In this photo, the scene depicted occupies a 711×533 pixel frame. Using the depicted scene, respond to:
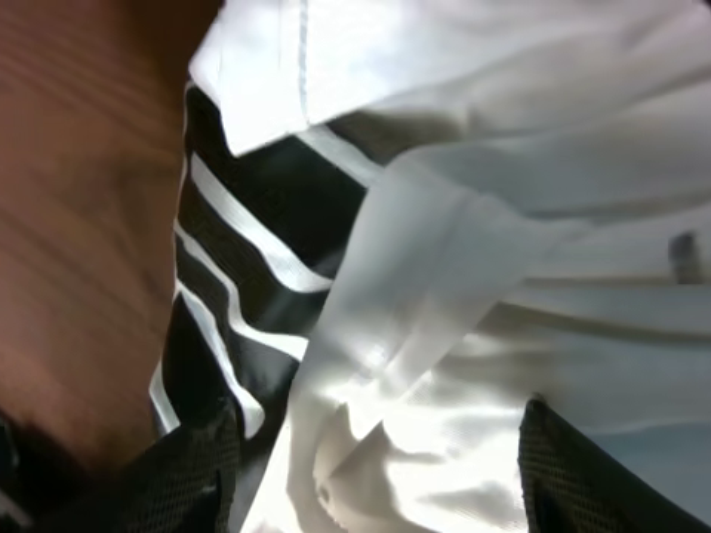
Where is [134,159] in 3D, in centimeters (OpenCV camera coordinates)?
(-9.5, -4.6, 21.1)

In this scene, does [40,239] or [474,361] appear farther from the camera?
[40,239]

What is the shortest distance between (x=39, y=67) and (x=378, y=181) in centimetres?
21.5

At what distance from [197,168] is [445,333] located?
87mm

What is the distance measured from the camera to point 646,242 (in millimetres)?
82

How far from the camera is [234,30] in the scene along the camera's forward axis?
0.390ft

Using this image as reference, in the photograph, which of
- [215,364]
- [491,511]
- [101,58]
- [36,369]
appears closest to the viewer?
[491,511]

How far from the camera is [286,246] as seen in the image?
4.60 inches

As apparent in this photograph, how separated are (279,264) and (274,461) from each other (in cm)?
5.2

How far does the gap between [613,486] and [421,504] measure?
6.0 centimetres

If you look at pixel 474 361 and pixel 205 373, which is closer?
pixel 474 361

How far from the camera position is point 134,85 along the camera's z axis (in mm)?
203

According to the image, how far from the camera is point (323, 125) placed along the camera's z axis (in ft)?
0.38

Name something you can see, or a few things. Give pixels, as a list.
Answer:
- white T-shirt [576, 222]

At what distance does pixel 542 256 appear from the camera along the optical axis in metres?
0.09

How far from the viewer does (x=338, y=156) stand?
11.2cm

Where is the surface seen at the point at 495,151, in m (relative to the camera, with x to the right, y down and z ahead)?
(0.031, -0.026, 0.105)

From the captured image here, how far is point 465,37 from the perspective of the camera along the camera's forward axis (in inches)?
3.91
